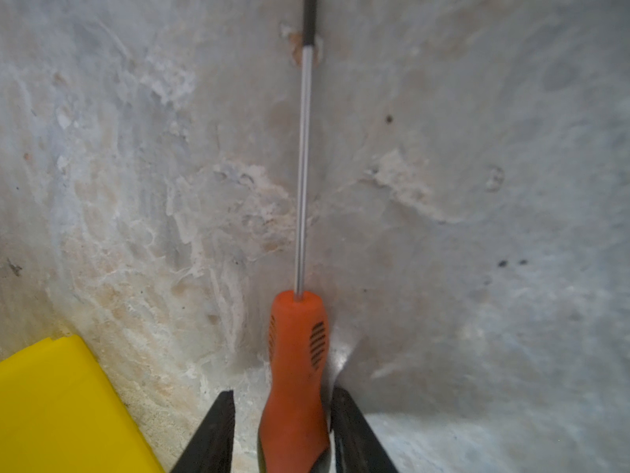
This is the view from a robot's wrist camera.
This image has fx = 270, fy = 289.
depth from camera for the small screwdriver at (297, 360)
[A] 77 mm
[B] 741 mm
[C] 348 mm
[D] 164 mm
A
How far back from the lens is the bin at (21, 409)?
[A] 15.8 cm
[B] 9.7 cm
B
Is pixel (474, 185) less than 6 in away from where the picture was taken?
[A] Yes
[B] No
A
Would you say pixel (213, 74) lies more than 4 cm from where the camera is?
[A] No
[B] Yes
B
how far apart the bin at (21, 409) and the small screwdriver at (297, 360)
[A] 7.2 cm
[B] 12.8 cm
B
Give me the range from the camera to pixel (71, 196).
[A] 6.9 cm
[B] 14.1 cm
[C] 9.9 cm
C
